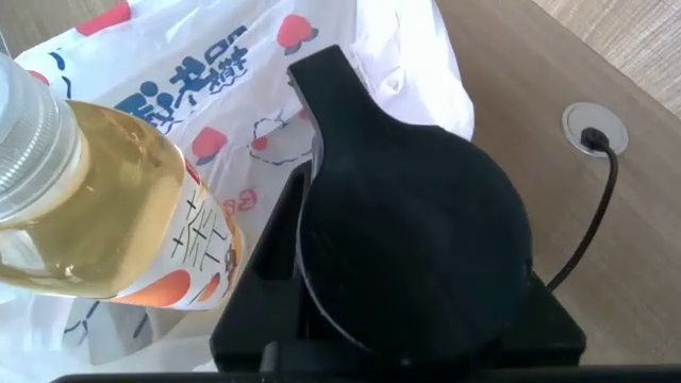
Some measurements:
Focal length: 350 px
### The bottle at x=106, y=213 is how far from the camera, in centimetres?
10.3 centimetres

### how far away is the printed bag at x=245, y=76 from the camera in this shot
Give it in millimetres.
260 millimetres

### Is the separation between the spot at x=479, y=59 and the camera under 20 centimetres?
no

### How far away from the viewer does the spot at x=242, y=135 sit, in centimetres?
27.2 centimetres

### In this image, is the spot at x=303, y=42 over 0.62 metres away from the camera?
no

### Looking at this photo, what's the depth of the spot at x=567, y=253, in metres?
0.267 metres

